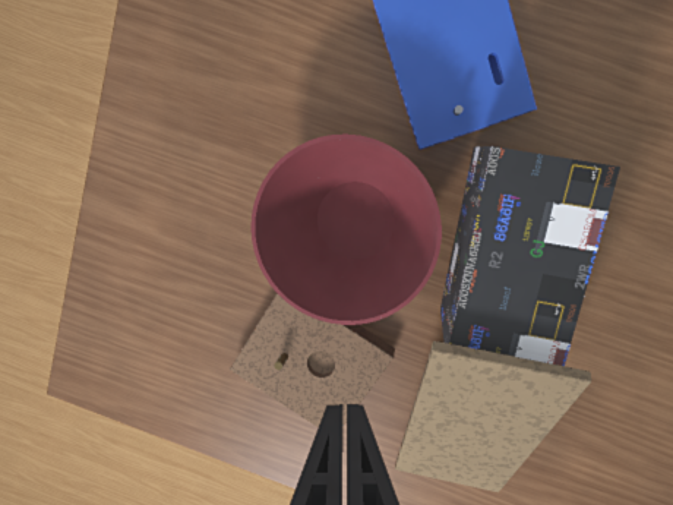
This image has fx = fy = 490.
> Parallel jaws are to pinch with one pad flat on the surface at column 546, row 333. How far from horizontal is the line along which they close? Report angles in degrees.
Approx. 90 degrees.
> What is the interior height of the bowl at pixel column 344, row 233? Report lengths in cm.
Approx. 5 cm.
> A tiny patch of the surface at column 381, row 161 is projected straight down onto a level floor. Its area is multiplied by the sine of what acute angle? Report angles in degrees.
Approx. 27 degrees.
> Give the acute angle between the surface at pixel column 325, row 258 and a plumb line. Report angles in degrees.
Approx. 38 degrees.
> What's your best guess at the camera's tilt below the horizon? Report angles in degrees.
Approx. 75 degrees.
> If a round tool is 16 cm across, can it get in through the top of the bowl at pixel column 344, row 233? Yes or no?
No.
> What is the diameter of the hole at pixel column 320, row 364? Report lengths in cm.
Approx. 2 cm.
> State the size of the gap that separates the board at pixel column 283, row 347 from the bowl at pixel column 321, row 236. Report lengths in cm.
Approx. 2 cm.
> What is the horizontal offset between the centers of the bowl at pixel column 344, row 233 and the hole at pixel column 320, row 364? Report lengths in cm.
Approx. 9 cm.
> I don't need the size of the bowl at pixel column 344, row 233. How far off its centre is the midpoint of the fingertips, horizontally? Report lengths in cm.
Approx. 3 cm.
